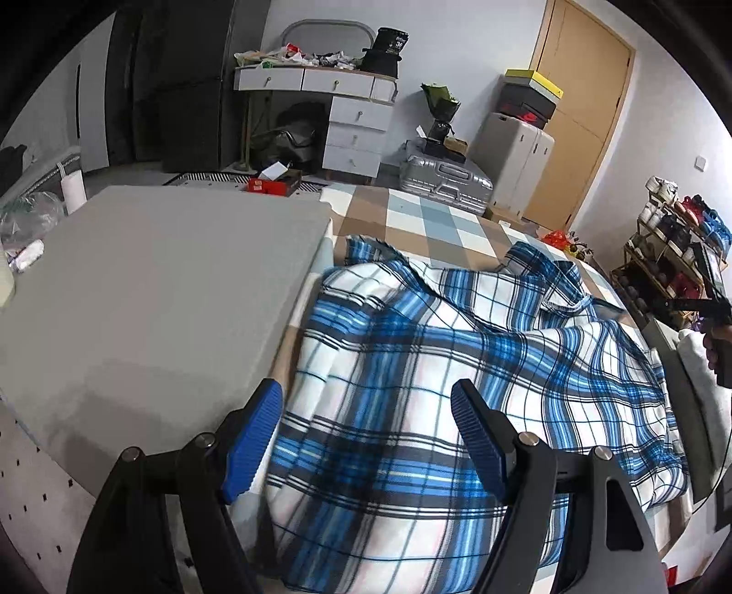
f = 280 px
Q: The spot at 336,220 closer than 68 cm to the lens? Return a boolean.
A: true
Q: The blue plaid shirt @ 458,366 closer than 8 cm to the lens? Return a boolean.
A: false
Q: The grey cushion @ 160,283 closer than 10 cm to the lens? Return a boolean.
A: false
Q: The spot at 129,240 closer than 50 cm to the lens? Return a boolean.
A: true
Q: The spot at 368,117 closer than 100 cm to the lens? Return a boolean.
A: false
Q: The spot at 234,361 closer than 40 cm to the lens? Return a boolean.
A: true
